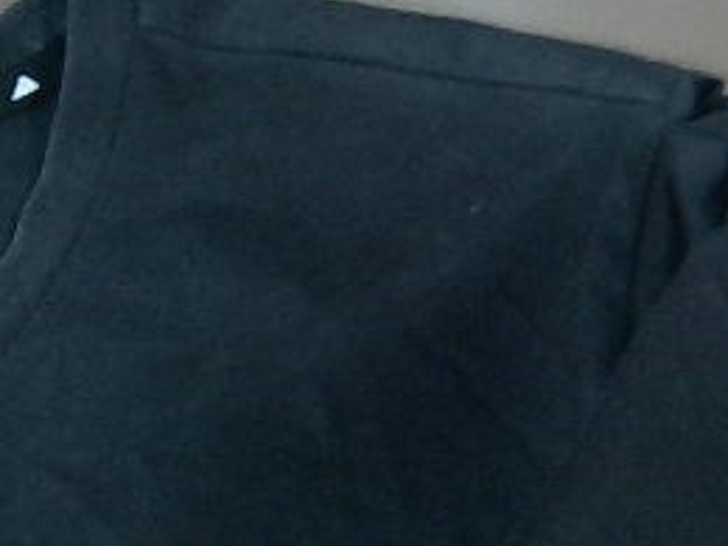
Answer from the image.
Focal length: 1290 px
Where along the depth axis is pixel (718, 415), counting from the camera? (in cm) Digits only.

25.8

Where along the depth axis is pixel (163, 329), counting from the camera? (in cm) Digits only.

30.6

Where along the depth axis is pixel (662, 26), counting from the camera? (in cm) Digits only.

30.2

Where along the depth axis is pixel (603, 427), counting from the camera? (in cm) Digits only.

26.9

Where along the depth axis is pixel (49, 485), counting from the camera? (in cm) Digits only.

30.2

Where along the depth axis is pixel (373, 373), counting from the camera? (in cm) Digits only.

29.4

